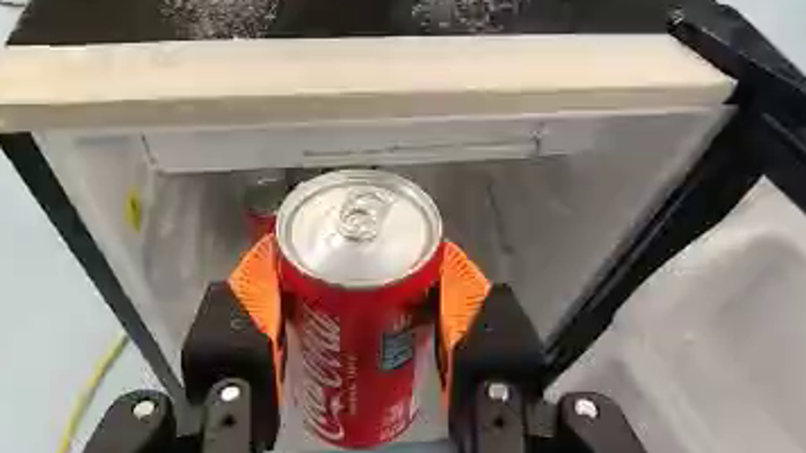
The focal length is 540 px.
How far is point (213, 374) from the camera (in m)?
0.132
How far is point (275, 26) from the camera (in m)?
0.340
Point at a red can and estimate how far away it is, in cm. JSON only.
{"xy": [356, 232], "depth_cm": 17.5}
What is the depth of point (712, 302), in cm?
34.3
